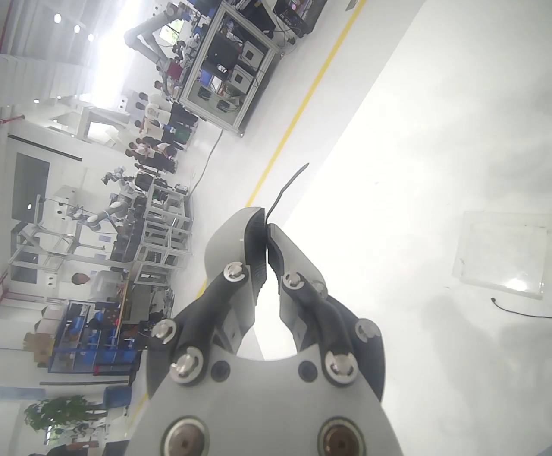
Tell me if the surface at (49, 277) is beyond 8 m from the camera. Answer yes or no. no
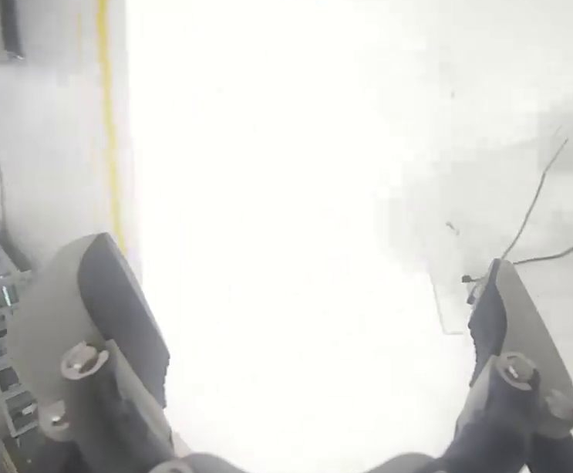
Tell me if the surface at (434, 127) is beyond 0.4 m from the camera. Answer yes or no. no
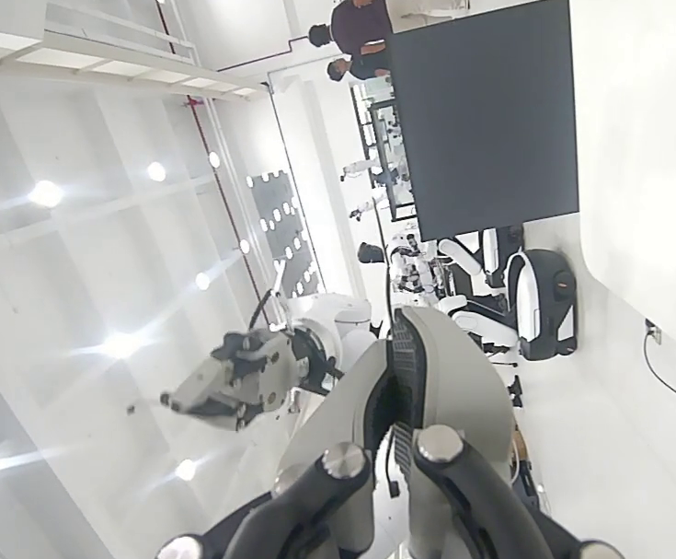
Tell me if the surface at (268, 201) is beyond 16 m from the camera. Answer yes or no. no
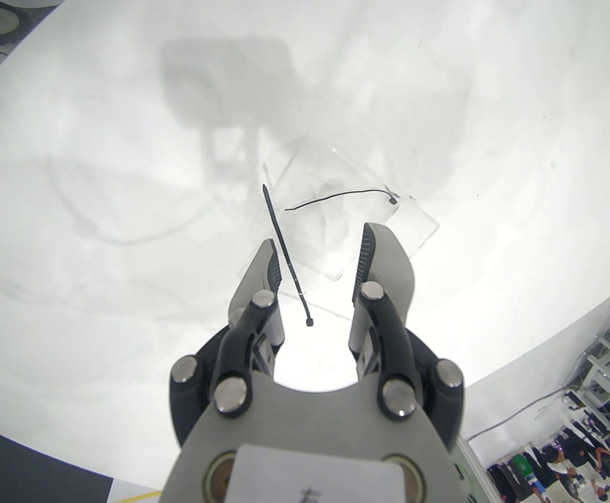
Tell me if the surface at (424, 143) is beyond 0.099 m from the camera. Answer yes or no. yes
